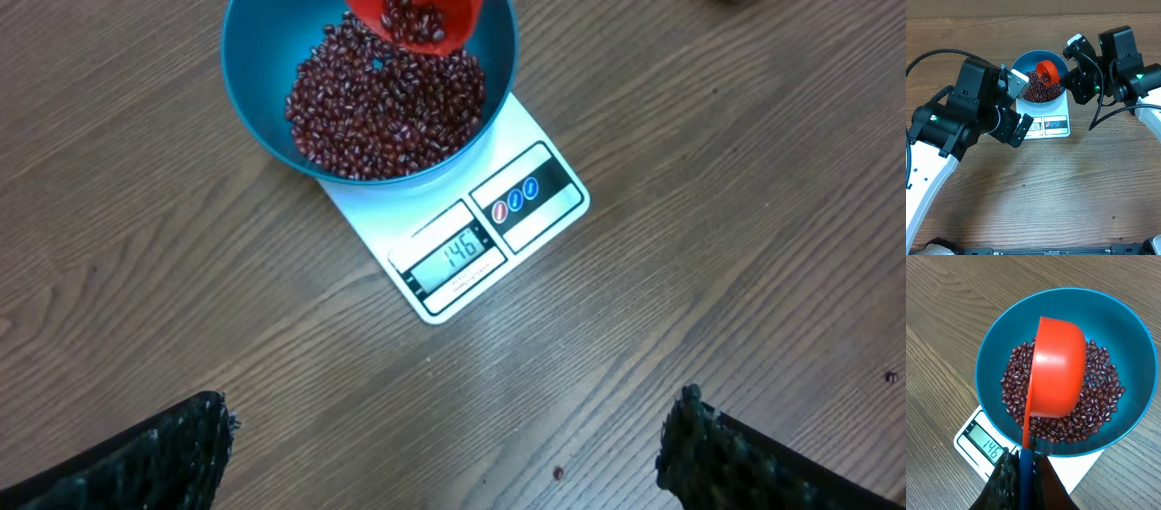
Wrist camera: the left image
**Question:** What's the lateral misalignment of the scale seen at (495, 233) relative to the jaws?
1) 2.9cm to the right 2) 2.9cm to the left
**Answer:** 1

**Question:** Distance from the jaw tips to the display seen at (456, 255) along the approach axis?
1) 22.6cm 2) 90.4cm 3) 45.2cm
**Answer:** 1

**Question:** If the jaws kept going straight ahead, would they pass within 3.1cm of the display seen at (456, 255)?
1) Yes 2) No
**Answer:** 2

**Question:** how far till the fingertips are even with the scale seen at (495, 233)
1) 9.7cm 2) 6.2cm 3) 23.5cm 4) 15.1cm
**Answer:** 3

